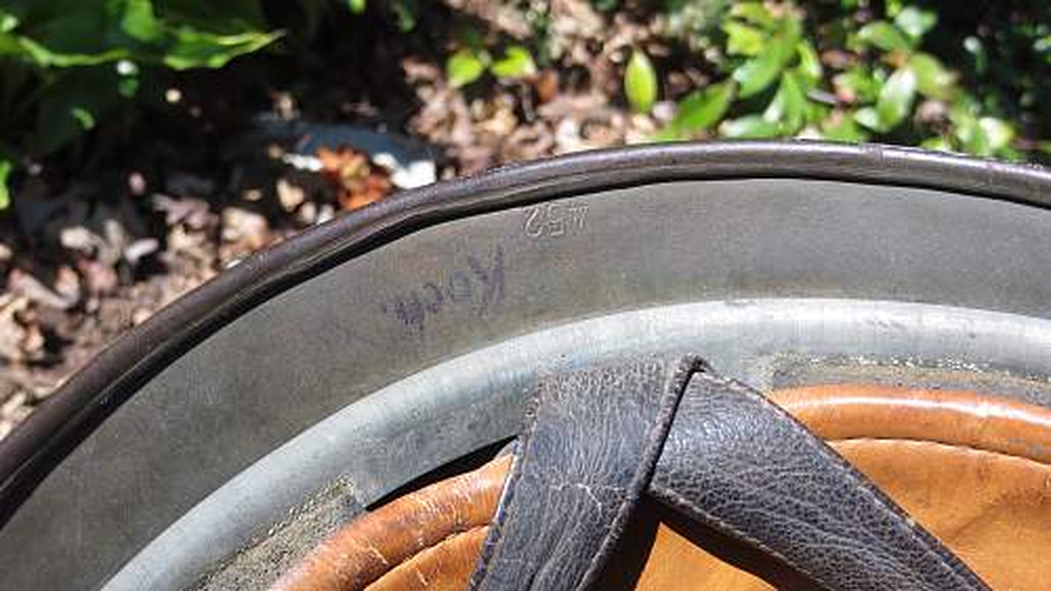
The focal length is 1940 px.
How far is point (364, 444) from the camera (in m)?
0.226
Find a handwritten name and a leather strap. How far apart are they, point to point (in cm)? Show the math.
Handwritten name: pixel (452, 293), depth ≈ 23.2 cm
Leather strap: pixel (694, 480), depth ≈ 20.7 cm
Offset in the image plane ≈ 3.3 cm
Depth offset = 23.2 - 20.7 = 2.5 cm
Distance = √(offset in the image plane² + depth offset²) = √(3.3² + 2.5²) = 4.1 cm
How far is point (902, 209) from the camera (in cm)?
23.4
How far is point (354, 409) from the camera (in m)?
0.227
